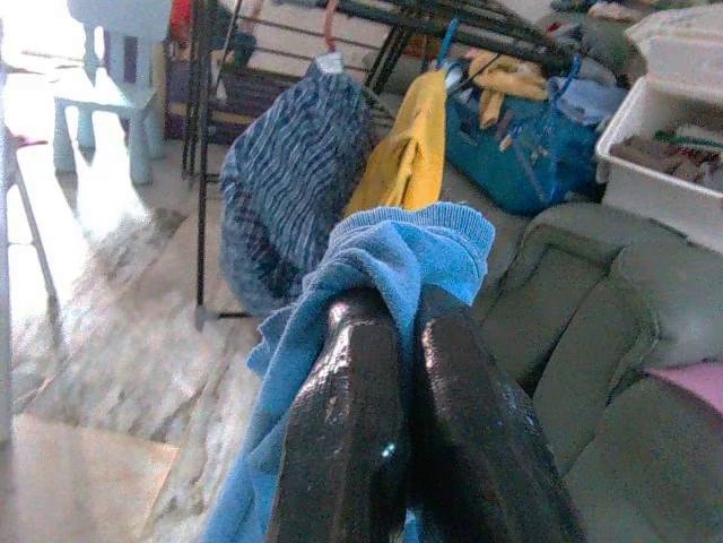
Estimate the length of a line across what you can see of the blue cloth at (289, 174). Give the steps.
Physical size ≈ 31.1 cm
Endpoints: (233, 290), (338, 75)
Size in pixels = sqrt((338 - 233)^2 + (290 - 75)^2) = 239 px
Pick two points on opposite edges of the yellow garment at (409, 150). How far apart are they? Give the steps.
Physical size ≈ 9.1 cm
Endpoints: (384, 139), (442, 165)
Size in pixels = sqrt((442 - 384)^2 + (165 - 139)^2) = 64 px
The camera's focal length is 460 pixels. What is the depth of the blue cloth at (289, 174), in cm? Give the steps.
Depth = focal length * physical size / size in pixels = 460 * 31.1 / 239 = 59.9 cm
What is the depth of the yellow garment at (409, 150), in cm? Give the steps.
Depth = focal length * physical size / size in pixels = 460 * 9.1 / 64 = 65.4 cm
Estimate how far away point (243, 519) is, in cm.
10.3
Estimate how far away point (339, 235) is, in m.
0.11
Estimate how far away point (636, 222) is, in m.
1.00
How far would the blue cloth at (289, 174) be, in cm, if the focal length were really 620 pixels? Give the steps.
Depth = focal length * physical size / size in pixels = 620 * 31.1 / 239 = 80.7 cm
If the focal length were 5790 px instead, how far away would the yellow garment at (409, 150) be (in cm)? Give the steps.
Depth = focal length * physical size / size in pixels = 5790 * 9.1 / 64 = 823.3 cm
